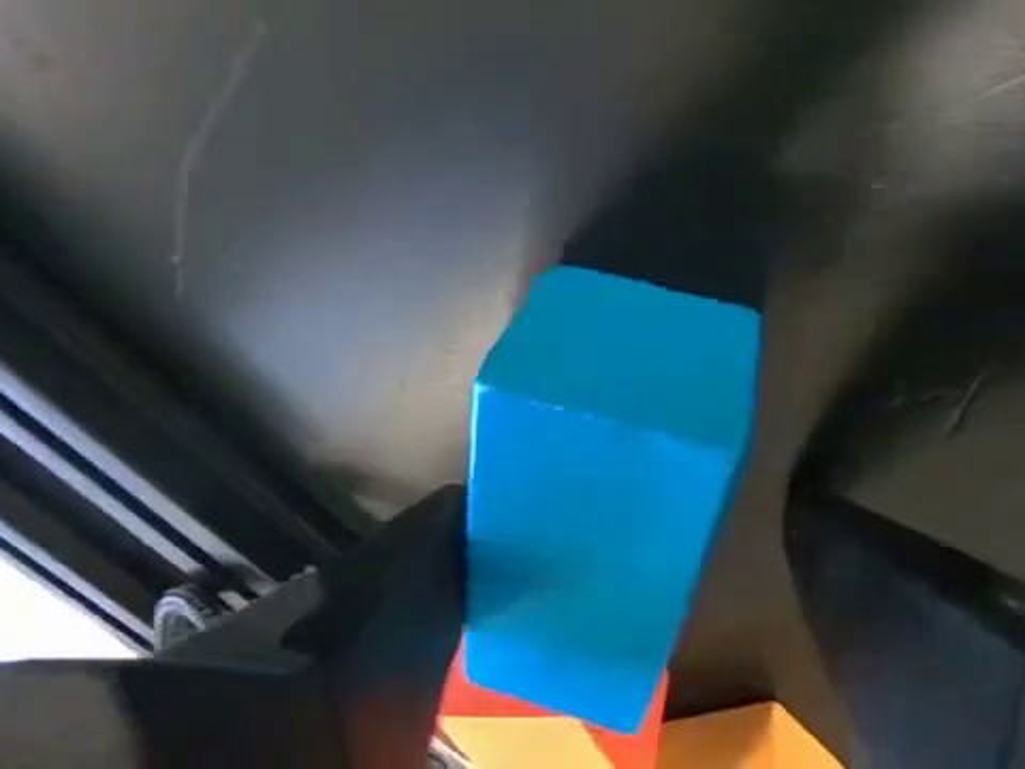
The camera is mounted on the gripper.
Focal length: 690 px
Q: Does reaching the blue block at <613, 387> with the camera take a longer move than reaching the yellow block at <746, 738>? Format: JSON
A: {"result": "no"}
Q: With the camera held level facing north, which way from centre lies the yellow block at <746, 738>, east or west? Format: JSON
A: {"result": "east"}
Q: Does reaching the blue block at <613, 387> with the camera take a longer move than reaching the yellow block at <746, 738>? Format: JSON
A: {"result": "no"}
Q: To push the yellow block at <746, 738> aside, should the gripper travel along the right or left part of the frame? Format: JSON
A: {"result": "right"}
